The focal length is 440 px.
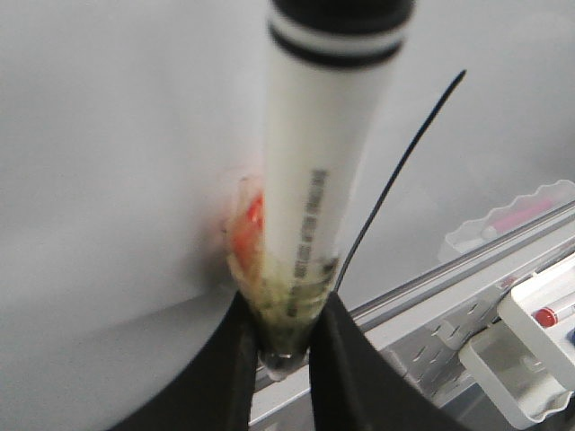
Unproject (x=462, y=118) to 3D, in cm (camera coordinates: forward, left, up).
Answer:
(14.0, -5.5, 2.5)

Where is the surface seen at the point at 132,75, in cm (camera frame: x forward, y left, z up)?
(7.3, 2.5, 2.0)

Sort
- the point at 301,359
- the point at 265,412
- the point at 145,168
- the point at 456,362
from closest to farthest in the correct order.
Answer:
the point at 145,168 → the point at 301,359 → the point at 265,412 → the point at 456,362

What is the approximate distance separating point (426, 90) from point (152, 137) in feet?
0.244

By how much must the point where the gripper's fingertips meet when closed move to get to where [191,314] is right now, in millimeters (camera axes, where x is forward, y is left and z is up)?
(10, 27, 0)

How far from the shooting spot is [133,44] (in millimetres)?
70

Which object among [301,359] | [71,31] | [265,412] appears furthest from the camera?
[265,412]

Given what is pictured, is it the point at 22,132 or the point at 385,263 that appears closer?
the point at 22,132

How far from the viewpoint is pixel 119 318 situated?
4.38 inches

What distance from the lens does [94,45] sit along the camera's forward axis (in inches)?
2.63

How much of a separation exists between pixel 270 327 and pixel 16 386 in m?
0.067

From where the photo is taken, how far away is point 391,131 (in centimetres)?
12.3

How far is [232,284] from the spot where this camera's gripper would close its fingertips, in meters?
0.020

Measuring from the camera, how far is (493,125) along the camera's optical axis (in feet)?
0.510

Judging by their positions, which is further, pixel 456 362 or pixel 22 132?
pixel 456 362

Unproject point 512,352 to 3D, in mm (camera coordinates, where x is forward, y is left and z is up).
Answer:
(445, -223, -154)

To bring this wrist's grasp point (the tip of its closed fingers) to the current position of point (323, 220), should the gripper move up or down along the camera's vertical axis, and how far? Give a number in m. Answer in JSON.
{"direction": "up", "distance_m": 0.029}

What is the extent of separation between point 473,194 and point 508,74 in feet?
0.198

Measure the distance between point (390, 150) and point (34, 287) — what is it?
0.095 meters

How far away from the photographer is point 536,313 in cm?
37.9

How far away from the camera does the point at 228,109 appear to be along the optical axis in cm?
8.8

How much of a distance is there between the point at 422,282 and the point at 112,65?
0.182m

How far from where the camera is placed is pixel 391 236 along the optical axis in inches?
6.63

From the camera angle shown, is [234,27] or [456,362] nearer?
[234,27]

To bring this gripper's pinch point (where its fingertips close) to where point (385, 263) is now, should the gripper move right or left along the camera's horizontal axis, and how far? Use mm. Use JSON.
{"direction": "right", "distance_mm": 41}

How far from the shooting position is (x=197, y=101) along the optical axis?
0.273 feet
